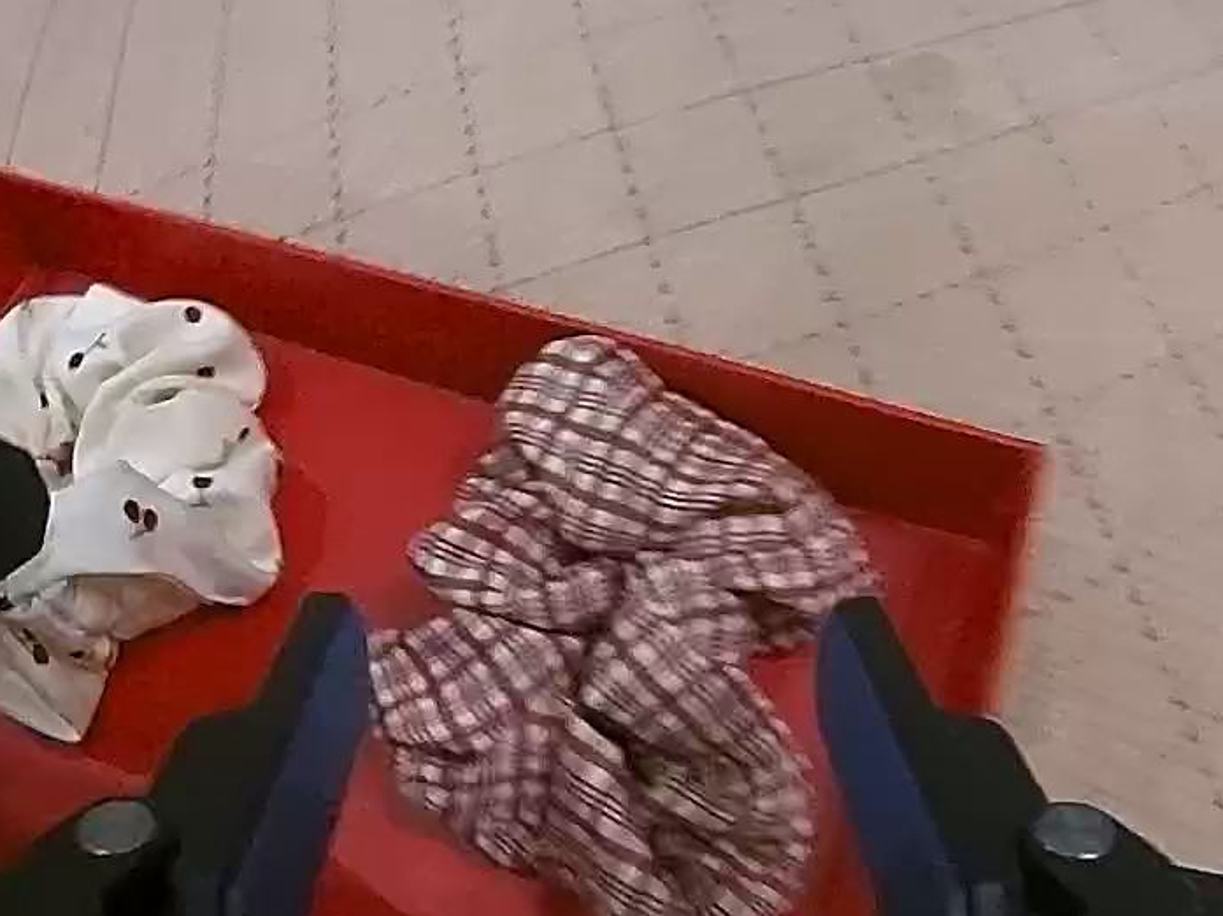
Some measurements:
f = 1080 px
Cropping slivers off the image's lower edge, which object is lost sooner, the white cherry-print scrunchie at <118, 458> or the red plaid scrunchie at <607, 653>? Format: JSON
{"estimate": "the red plaid scrunchie"}
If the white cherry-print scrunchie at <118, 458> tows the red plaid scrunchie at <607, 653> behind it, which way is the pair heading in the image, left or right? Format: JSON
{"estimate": "left"}
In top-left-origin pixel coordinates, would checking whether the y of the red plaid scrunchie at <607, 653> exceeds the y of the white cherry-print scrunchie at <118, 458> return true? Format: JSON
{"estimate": "yes"}
